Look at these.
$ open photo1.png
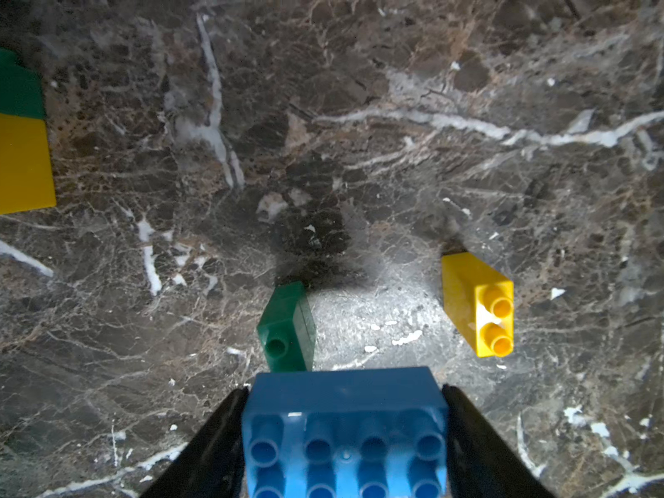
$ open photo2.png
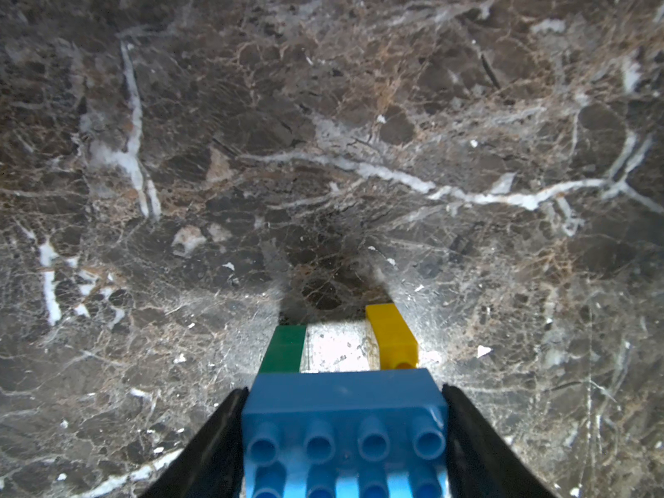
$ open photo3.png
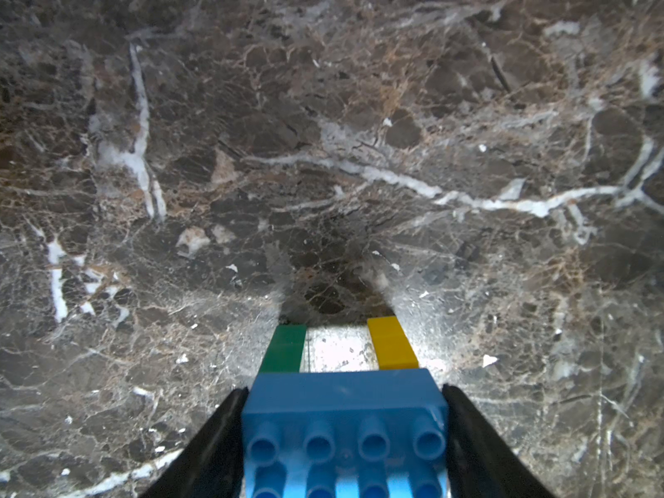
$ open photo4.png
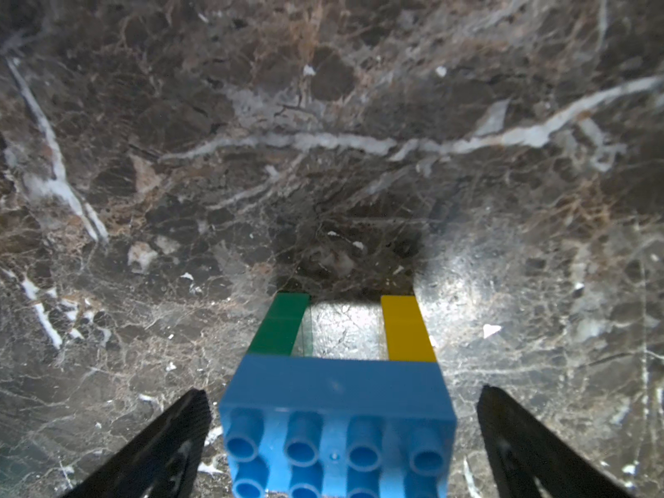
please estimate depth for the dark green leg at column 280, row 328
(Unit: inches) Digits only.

4.2

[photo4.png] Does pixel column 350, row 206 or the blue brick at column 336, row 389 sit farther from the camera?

pixel column 350, row 206

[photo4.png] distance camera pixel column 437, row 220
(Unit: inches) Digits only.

4.4

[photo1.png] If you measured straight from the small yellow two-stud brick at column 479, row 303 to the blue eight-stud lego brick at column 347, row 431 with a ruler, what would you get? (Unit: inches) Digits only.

2.8

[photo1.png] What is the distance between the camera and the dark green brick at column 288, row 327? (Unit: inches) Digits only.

4.6

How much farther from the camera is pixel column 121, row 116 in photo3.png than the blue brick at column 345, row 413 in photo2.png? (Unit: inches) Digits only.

1.8

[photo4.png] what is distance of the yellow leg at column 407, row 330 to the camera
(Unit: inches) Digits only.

4.0

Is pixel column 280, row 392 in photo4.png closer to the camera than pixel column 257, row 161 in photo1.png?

Yes

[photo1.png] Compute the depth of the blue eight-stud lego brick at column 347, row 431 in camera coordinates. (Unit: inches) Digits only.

3.2

